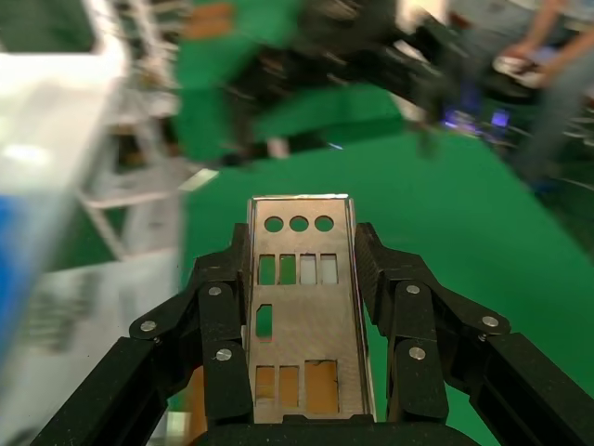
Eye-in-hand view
how far away is the silver punched plate at column 303, row 307 from point column 342, row 360
Not visible? Then just say N/A.

The real-world distance between point column 342, row 360 and the silver punched plate at column 303, row 307 is approximately 25 mm.

